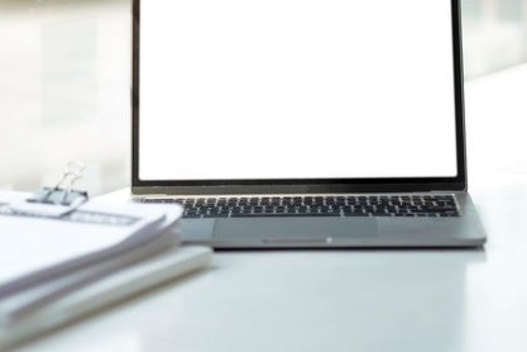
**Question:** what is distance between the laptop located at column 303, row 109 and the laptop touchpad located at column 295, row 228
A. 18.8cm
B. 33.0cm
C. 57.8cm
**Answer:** A. 18.8cm

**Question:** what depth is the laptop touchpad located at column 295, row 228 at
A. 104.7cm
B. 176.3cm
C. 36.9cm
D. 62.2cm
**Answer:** B. 176.3cm

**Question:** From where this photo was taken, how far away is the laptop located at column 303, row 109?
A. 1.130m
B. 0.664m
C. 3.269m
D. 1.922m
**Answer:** D. 1.922m

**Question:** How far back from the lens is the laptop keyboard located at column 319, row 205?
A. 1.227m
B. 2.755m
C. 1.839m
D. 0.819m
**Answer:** C. 1.839m

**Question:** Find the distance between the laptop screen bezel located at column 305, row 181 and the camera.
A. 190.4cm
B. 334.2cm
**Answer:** A. 190.4cm

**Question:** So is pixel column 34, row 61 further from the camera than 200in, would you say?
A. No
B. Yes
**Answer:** A. No

